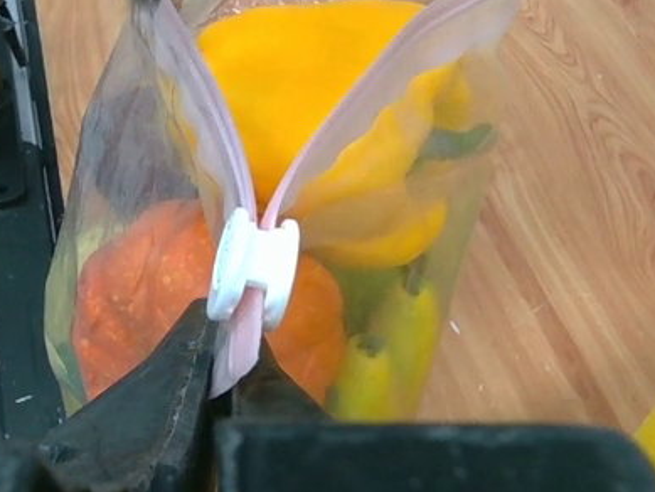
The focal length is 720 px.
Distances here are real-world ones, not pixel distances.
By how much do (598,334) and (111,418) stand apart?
394 millimetres

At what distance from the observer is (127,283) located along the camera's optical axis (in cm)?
17.9

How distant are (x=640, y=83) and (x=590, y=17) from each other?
0.075m

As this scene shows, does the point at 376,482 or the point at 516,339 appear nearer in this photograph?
the point at 376,482

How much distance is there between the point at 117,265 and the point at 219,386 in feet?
0.299

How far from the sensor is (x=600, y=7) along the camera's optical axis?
59.2 centimetres

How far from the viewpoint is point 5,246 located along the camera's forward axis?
17.48 inches

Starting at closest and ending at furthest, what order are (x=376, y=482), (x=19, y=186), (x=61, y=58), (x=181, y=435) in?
(x=376, y=482) < (x=181, y=435) < (x=19, y=186) < (x=61, y=58)

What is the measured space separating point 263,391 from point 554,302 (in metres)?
0.376

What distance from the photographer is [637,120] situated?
52.6 cm

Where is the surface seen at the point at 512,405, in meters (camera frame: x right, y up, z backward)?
(0.099, -0.087, -0.407)

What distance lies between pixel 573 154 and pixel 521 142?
0.035 metres

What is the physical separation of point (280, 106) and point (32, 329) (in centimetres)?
29.5

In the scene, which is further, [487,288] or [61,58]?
[61,58]

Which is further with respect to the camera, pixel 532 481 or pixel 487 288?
pixel 487 288

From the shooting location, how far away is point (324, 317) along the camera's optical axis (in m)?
0.185

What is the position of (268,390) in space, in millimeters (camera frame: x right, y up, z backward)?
(-8, -19, -96)

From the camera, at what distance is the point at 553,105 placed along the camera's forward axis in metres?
0.532

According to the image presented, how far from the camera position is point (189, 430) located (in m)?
0.083

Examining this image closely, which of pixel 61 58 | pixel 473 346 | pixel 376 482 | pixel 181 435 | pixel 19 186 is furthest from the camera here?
pixel 61 58

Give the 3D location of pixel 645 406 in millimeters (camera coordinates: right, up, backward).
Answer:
(170, -87, -410)

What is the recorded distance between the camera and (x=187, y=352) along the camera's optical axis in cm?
11.0

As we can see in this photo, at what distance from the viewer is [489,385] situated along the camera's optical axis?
1.356 feet
